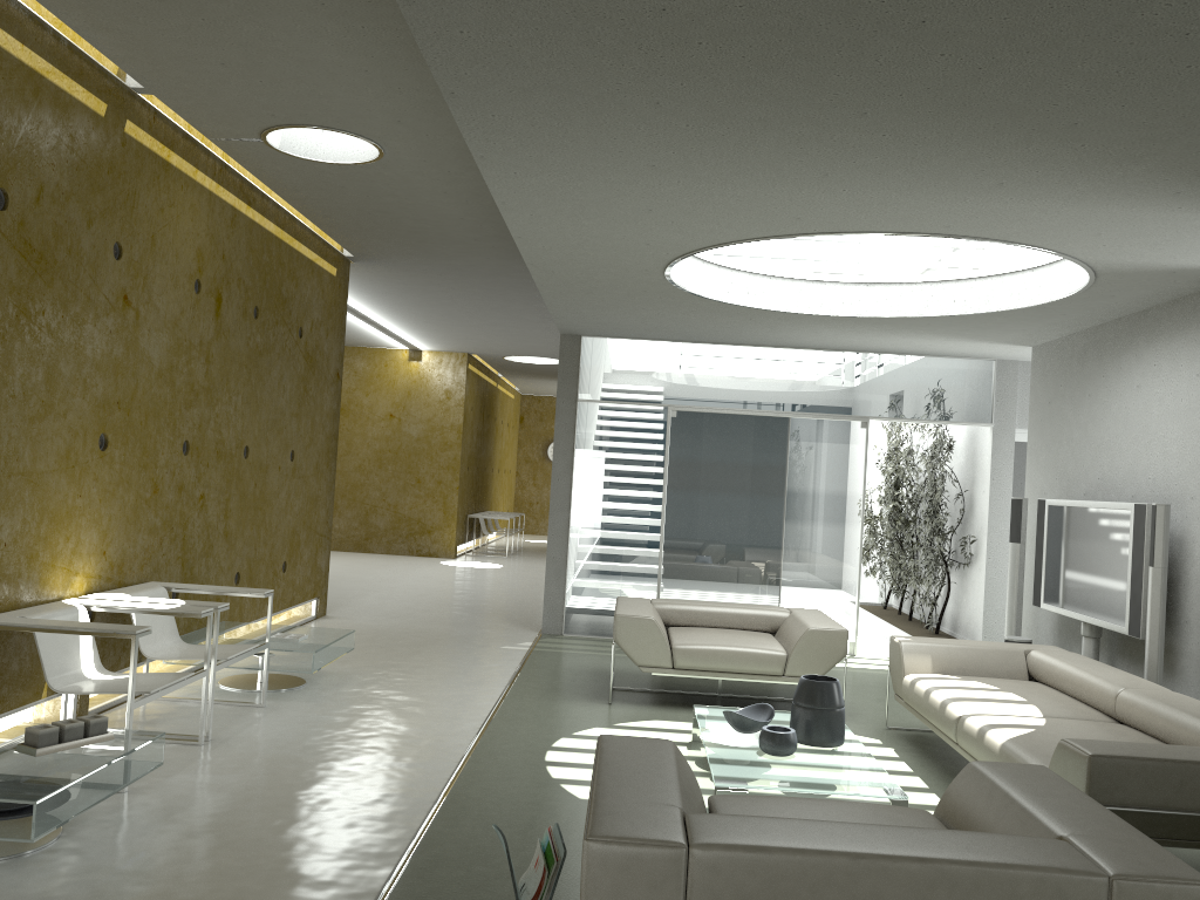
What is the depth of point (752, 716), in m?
5.130
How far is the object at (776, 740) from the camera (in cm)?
480.6
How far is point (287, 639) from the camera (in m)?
6.417
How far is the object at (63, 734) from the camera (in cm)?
388.8
